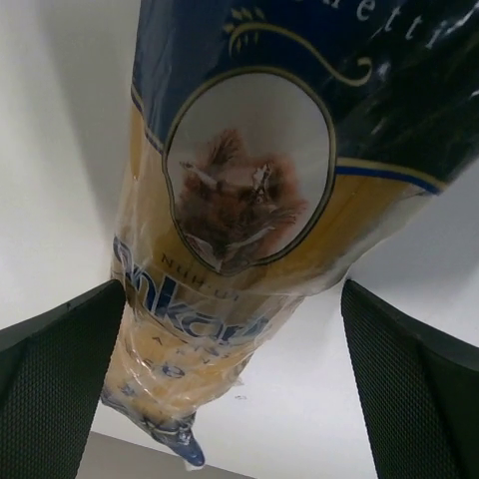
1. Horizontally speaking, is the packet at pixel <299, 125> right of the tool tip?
yes
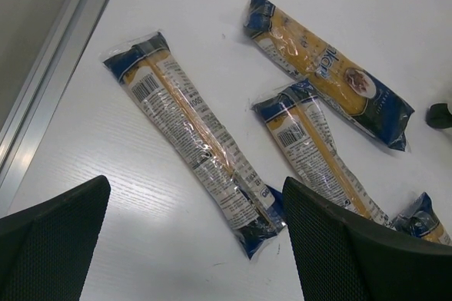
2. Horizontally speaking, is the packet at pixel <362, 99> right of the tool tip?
yes
